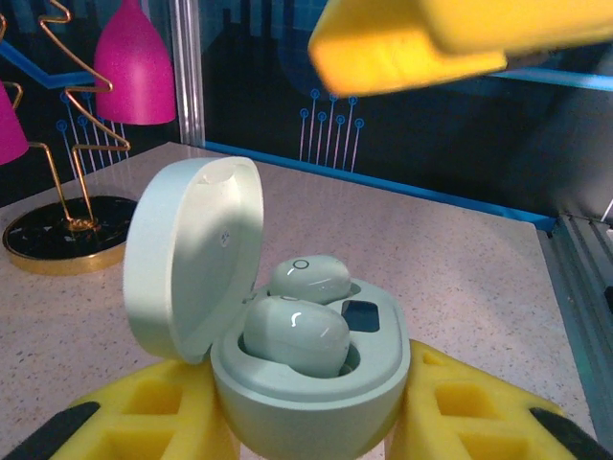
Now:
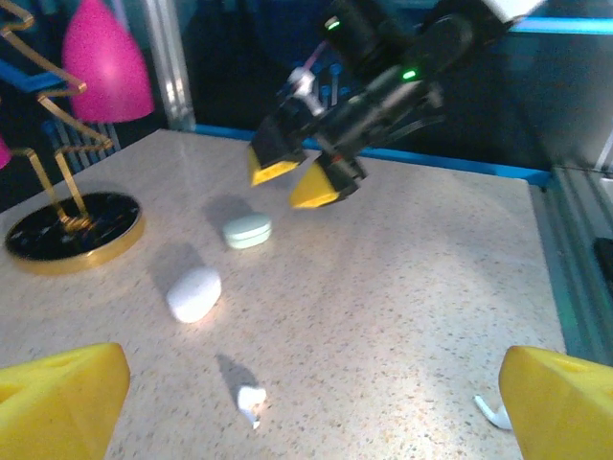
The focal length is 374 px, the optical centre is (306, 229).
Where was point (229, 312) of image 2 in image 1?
hidden
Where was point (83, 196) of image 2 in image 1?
[90, 198]
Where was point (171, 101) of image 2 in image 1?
[185, 115]
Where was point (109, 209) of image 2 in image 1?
[116, 213]
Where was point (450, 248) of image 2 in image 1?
[462, 284]
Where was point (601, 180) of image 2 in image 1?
[607, 231]
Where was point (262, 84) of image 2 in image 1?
[278, 108]
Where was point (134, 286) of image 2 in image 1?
hidden
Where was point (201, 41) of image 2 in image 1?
[222, 61]
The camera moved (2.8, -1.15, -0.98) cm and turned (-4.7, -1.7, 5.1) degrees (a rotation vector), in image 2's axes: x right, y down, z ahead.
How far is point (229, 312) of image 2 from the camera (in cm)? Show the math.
In image 1: hidden, so can't triangulate
Depth ≈ 36.6 cm
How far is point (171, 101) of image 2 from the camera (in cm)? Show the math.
In image 1: (185, 115)
Lens distortion: small
With the camera's turn undone = (185, 115) rotated by (4.7, 1.7, -5.1) degrees = (183, 93)
Parallax in x = 183 − 171 = 12 px
Pixels from centre = 183 − 306 = -123 px
Depth = (focal length × move right − pixels from centre × move ahead) ÷ parallax = (374 × 2.8 − (-123) × (-0.98)) ÷ 12 = (1047.2 − 120.54) ÷ 12 = 926.66 ÷ 12 = 77.2 cm
